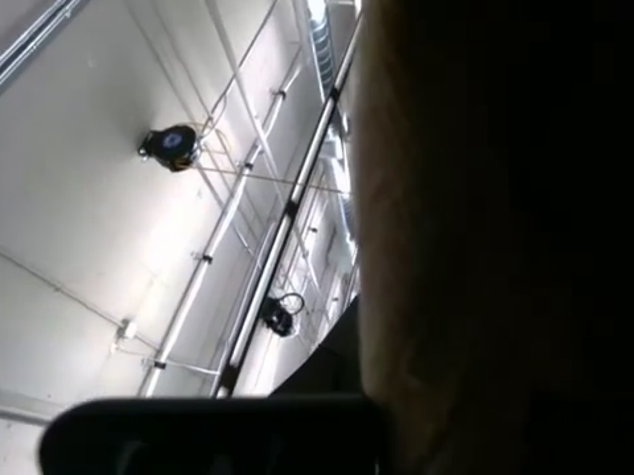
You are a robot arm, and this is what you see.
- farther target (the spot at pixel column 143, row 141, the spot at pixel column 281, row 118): spot at pixel column 281, row 118
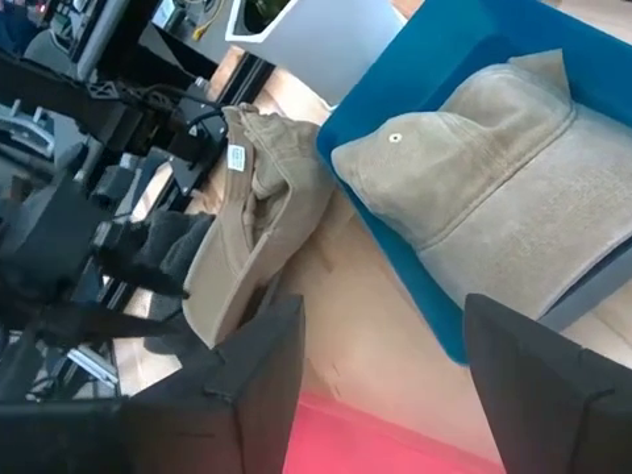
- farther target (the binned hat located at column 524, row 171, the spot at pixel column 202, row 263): spot at pixel column 202, row 263
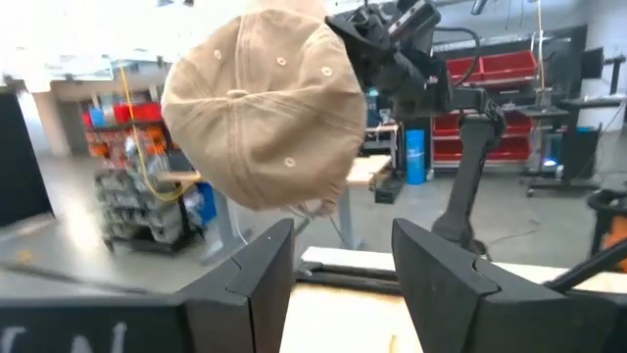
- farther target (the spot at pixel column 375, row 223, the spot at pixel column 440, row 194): spot at pixel column 440, row 194
